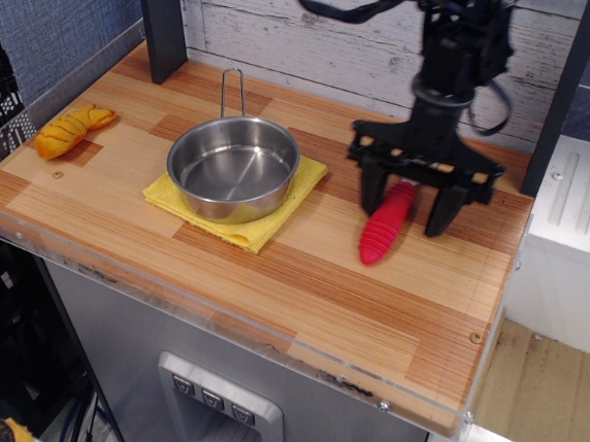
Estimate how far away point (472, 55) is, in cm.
36.3
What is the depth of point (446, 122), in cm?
39.4
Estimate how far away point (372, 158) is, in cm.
43.2
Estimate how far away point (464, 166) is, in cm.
40.9
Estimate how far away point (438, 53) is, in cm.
37.3
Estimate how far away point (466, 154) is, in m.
0.420
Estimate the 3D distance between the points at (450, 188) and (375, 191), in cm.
5.2
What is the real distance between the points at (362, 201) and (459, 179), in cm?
7.1
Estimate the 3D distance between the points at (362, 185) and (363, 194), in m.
0.007
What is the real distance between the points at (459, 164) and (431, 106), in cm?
5.1
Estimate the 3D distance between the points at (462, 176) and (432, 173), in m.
0.021
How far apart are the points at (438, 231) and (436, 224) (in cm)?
0.6
